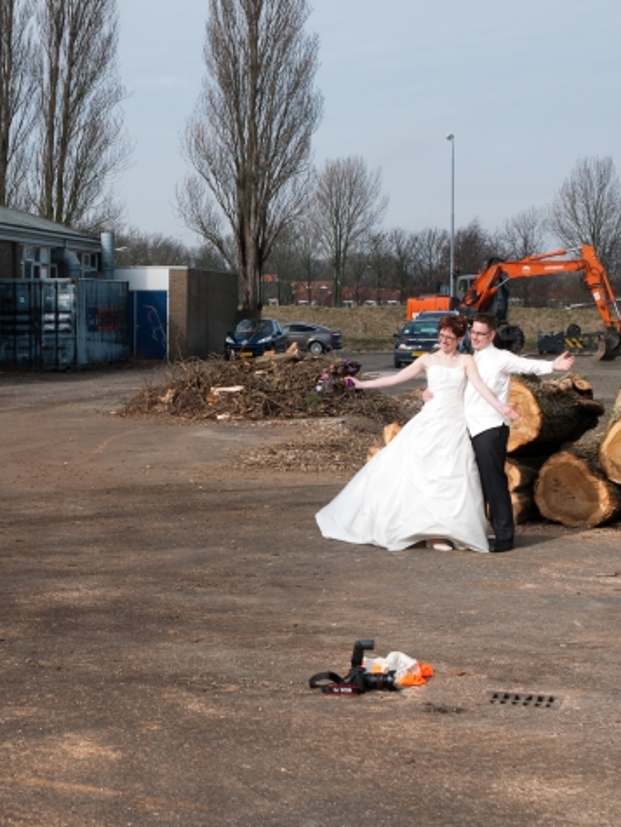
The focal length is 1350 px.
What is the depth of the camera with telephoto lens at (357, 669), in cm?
650.8
